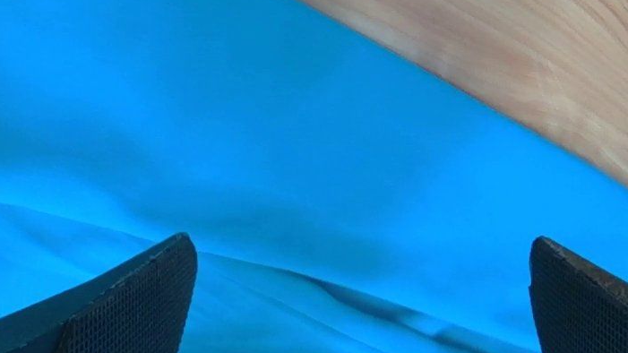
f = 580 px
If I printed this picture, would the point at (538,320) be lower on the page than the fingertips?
yes
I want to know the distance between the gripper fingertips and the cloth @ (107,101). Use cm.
11.7
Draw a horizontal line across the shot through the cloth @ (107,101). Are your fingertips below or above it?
below
